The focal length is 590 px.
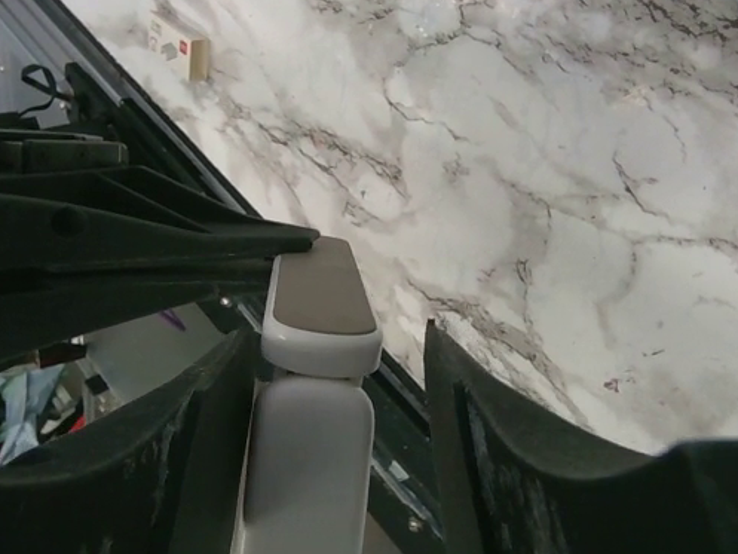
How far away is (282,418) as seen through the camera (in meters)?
0.128

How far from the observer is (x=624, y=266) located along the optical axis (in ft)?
0.838

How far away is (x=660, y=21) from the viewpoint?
0.210 meters

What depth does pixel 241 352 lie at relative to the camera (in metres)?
0.126

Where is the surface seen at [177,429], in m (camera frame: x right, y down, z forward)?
(-0.028, 0.022, 0.085)

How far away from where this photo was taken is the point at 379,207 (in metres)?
0.345

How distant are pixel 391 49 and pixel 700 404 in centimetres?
22.2

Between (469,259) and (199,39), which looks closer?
(469,259)

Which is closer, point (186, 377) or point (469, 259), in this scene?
point (186, 377)

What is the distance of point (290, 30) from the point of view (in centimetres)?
34.1

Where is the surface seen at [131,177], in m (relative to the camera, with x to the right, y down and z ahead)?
(-0.089, -0.037, 0.215)

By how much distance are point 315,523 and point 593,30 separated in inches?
8.11

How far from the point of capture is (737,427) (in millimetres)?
248

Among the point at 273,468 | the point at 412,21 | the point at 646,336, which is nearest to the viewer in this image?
the point at 273,468

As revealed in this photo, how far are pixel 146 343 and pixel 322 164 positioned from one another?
0.430 meters

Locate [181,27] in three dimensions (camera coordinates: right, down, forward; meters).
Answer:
(-0.136, -0.181, 0.414)

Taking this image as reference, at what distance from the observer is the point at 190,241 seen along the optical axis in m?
0.180

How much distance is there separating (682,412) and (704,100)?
0.450 ft

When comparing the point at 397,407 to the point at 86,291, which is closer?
the point at 86,291

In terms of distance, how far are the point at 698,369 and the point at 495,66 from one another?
0.159m

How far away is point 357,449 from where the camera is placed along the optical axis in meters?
0.133

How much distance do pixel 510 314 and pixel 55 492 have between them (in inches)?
10.91

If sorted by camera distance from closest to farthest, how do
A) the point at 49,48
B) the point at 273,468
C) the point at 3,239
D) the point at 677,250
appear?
the point at 273,468, the point at 3,239, the point at 677,250, the point at 49,48
